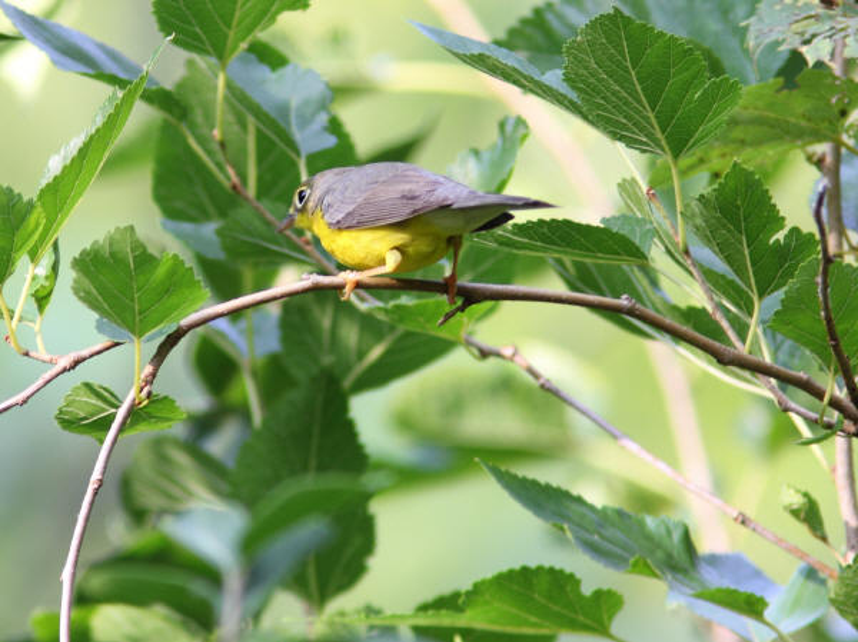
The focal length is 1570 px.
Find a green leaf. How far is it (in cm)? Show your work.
Position in the image: (635, 544)
Endpoints: (484, 466), (764, 601)
Apparent span = √((764 − 484)² + (601 − 466)²) = 311 px
Real span ≈ 13.5 cm
Depth = focal length × real span / apparent span = 1570 × 13.5 / 311 = 68.2 cm
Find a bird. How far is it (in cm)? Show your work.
Position in the image: (395, 216)
Endpoints: (289, 216), (549, 205)
Apparent span = √((549 − 289)² + (216 − 205)²) = 260 px
Real span ≈ 12.2 cm
Depth = focal length × real span / apparent span = 1570 × 12.2 / 260 = 73.7 cm
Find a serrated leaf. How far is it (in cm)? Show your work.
Position in the image: (524, 606)
Endpoints: (369, 618), (621, 601)
Apparent span = √((621 − 369)² + (618 − 601)²) = 253 px
Real span ≈ 10.7 cm
Depth = focal length × real span / apparent span = 1570 × 10.7 / 253 = 66.4 cm
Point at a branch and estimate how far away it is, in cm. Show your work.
Position in the image: (647, 455)
Endpoints: (469, 338), (835, 578)
Apparent span = √((835 − 469)² + (578 − 338)²) = 438 px
Real span ≈ 20.0 cm
Depth = focal length × real span / apparent span = 1570 × 20.0 / 438 = 71.7 cm
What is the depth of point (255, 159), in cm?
83.6
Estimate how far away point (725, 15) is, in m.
0.750
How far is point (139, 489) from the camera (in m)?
0.873
